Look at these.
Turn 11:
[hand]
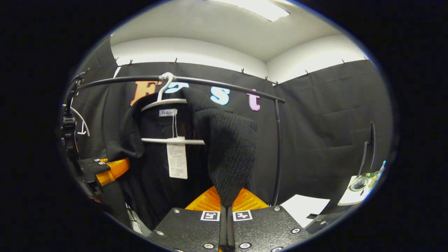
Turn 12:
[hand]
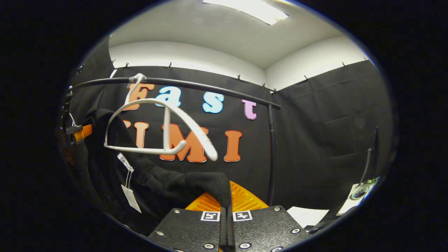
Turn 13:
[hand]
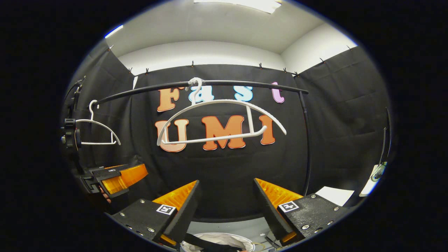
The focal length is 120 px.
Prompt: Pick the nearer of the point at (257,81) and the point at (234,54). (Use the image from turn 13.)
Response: Of the two, the point at (257,81) and the point at (234,54), the one nearest the camera is the point at (257,81).

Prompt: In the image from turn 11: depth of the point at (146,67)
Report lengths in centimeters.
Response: The scene depth at the point at (146,67) is 94.8 cm.

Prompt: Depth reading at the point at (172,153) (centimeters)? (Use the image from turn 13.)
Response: The image puts the point at (172,153) at a depth of 96.2 cm.

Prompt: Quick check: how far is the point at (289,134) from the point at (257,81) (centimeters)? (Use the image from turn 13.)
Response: Taking depth into account, the point at (289,134) and the point at (257,81) are 91.0 cm apart.

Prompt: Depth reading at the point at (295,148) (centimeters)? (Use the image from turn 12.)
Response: The scene depth at the point at (295,148) is 115.7 cm.

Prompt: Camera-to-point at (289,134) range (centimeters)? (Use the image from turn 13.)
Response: By my estimate, the point at (289,134) is 120.5 cm from the camera.

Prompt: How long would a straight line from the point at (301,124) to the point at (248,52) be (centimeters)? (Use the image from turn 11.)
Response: Measured point to point, the point at (301,124) and the point at (248,52) are 261.0 cm apart.

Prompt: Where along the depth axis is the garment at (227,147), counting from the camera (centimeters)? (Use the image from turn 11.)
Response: The garment at (227,147) has a depth from the camera of 11.9 cm.

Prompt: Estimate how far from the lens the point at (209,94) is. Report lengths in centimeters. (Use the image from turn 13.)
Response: The distance between the lens and the point at (209,94) is 117.4 cm.

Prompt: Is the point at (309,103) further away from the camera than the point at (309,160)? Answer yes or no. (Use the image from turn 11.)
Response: yes

